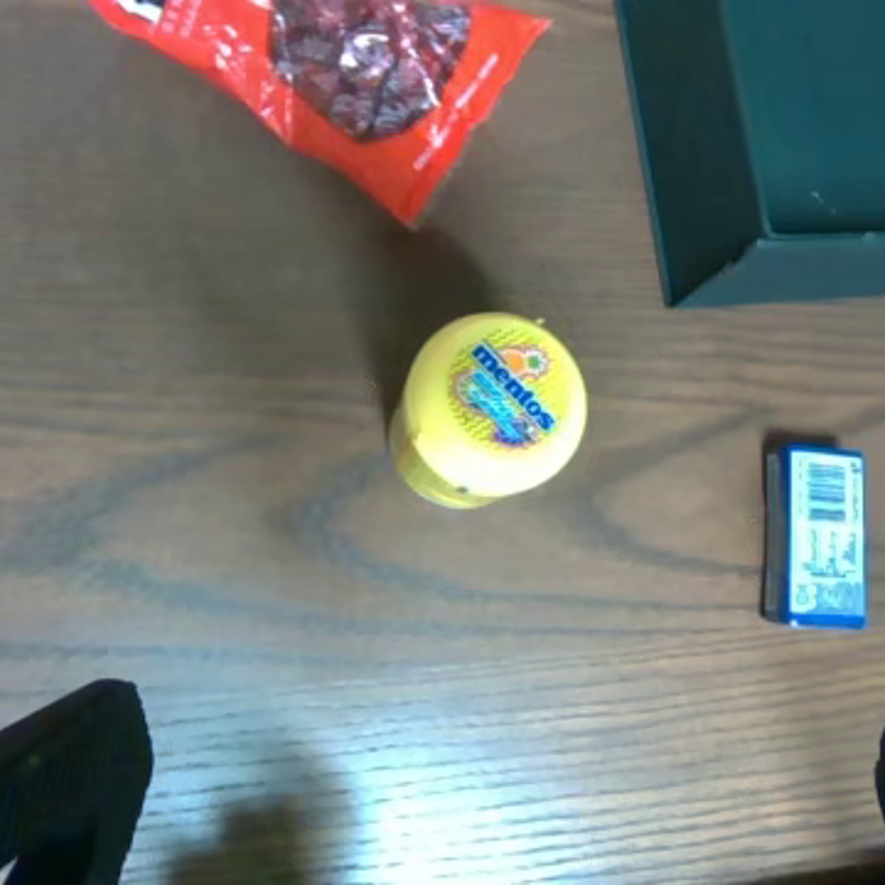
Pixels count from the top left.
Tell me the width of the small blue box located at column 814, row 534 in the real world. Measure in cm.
4.1 cm.
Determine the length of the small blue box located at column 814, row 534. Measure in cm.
8.0 cm.
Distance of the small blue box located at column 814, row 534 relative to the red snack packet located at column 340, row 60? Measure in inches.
10.7 in.
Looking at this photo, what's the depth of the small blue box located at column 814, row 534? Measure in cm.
33.5 cm.
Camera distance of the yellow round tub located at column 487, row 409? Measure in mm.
238 mm.
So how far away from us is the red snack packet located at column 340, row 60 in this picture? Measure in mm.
313 mm.
